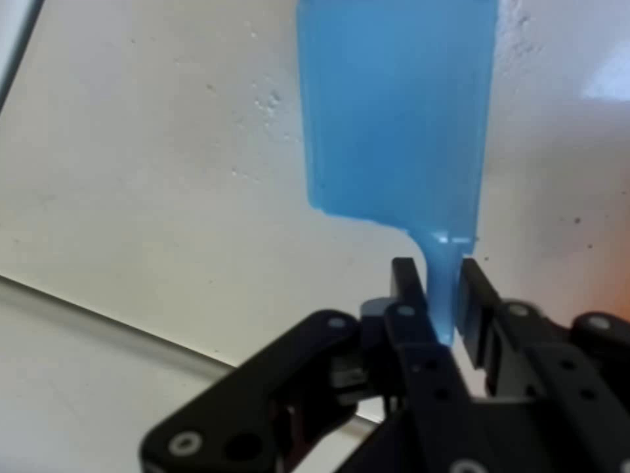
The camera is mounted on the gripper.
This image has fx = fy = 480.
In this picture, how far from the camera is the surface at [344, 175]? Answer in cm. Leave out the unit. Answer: 16.0
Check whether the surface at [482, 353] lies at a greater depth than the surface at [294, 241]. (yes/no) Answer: No
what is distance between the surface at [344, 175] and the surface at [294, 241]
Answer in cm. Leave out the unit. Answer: 3.8
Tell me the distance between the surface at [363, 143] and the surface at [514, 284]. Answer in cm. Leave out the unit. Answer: 9.8
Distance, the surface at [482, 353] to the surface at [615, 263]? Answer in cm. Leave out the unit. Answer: 10.7
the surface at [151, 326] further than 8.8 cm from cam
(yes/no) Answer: Yes
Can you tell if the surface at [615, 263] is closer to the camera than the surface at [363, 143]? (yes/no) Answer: No
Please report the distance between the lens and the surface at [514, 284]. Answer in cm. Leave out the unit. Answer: 20.2
